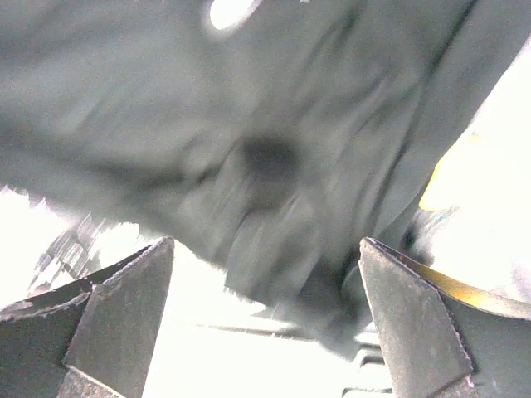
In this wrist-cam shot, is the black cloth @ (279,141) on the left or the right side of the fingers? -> right
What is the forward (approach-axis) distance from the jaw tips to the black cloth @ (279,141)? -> 118 millimeters
